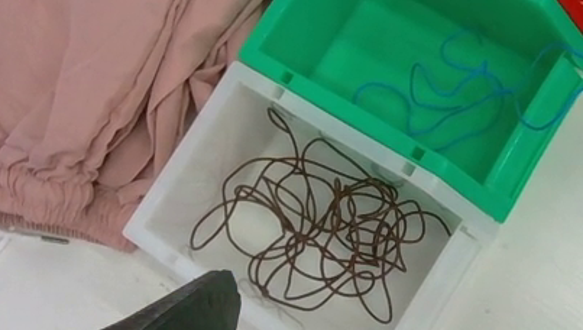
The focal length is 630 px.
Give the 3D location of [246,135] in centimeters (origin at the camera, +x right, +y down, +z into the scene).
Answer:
(-2.6, -1.8, 41.2)

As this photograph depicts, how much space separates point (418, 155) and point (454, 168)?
0.069 feet

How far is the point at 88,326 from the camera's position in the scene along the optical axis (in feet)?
1.52

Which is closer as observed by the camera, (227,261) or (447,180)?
(447,180)

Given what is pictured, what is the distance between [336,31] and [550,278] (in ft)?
0.73

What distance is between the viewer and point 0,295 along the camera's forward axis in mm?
492

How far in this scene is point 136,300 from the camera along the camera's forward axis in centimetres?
45.7

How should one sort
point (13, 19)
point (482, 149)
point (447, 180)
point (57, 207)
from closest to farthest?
point (447, 180)
point (482, 149)
point (57, 207)
point (13, 19)

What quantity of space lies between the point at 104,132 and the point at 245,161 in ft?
0.28

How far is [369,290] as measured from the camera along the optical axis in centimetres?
39.2

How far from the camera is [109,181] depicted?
0.45m

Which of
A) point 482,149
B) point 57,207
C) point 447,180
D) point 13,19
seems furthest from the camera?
point 13,19

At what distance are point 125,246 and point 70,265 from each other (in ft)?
0.17

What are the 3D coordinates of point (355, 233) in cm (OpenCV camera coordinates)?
(4.2, 4.5, 40.4)

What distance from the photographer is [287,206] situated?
16.61 inches

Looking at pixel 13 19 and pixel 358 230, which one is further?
pixel 13 19

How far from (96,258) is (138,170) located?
7.9 centimetres

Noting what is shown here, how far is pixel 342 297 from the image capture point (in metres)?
0.40

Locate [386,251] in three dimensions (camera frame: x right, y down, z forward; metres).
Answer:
(0.061, 0.055, 0.393)

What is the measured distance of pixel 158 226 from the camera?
0.39 m

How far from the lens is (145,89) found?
42.3 cm

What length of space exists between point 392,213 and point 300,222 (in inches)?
2.44

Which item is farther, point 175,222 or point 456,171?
point 175,222
